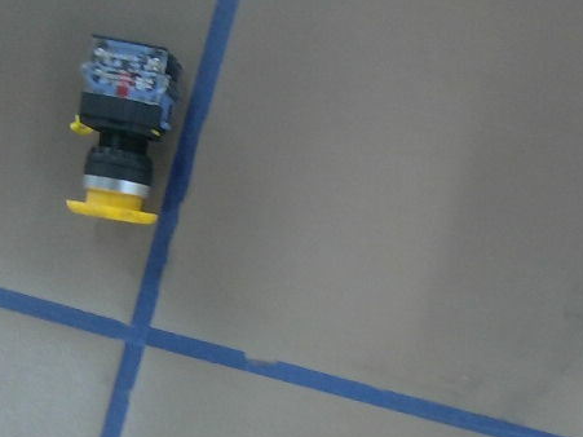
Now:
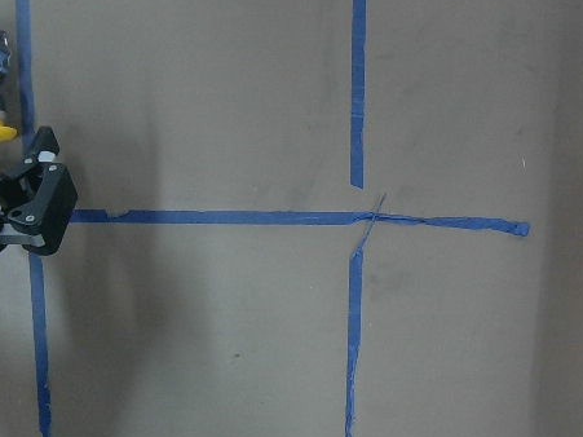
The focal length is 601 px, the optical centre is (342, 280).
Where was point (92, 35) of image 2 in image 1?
[304, 106]
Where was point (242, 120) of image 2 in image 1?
[477, 281]
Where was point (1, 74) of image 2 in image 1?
[163, 131]
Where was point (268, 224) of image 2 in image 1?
[466, 429]
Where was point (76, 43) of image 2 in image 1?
[278, 111]
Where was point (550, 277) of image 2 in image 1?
out of view
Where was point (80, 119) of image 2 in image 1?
[250, 218]
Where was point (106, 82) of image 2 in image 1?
[304, 176]
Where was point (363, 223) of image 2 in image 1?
out of view
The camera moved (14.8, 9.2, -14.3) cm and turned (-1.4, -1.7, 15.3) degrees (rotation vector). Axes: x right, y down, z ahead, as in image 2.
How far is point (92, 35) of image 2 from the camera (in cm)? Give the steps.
In image 1: (304, 106)
Lens distortion: small
With the camera's turn undone = (304, 106) rotated by (1.4, 1.7, -15.3) degrees = (275, 105)
Shift in x = 275 − 92 = 183 px
Pixels from centre = 275 − 342 = -67 px
Depth = (focal length × move right − pixels from centre × move ahead) ÷ shift = (601 × 14.8 − (-67) × (-14.3)) ÷ 183 = (8894.8 − 958.1) ÷ 183 = 7936.7 ÷ 183 = 43.4 cm
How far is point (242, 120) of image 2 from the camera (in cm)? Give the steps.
In image 1: (477, 281)
Lens distortion: small
With the camera's turn undone = (477, 281) rotated by (1.4, 1.7, -15.3) degrees = (489, 228)
Shift in x = 489 − 242 = 247 px
Pixels from centre = 489 − 342 = 147 px
Depth = (focal length × move right − pixels from centre × move ahead) ÷ shift = (601 × 14.8 − 147 × (-14.3)) ÷ 247 = (8894.8 − (-2102.1)) ÷ 247 = 10996.9 ÷ 247 = 44.5 cm
